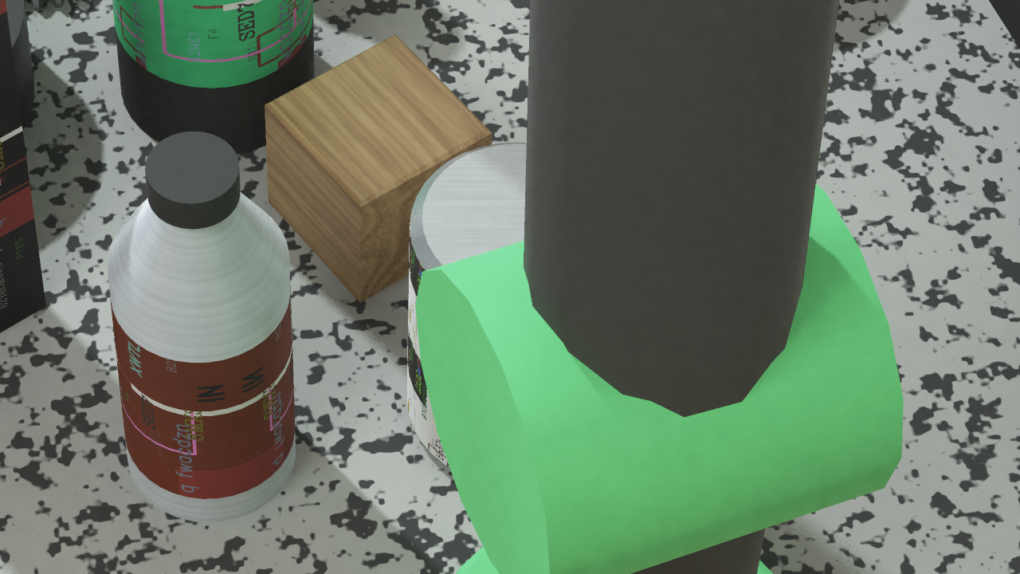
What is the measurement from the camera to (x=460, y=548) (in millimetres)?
1130

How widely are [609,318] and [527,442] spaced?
0.042 meters

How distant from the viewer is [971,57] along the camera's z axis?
4.198 ft

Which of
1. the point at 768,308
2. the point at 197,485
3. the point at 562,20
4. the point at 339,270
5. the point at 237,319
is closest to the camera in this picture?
the point at 562,20

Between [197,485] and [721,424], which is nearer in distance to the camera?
[721,424]

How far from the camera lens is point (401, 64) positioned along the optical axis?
3.896 ft

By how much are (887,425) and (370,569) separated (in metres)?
0.272

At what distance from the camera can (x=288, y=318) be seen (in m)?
1.076

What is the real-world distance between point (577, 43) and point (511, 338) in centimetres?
11.8

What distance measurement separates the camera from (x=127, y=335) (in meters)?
1.063

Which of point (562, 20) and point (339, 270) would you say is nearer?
point (562, 20)

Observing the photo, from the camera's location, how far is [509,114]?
125.3 centimetres

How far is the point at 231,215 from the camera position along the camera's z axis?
3.395 ft

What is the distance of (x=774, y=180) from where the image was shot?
823mm

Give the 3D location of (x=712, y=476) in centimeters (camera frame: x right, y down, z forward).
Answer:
(5.6, 5.3, 89.3)

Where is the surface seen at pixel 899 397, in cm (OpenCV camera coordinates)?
(11.0, 3.1, 90.5)

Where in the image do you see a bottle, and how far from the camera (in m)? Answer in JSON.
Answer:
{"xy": [203, 336], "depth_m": 1.046}

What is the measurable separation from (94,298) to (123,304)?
14.4cm
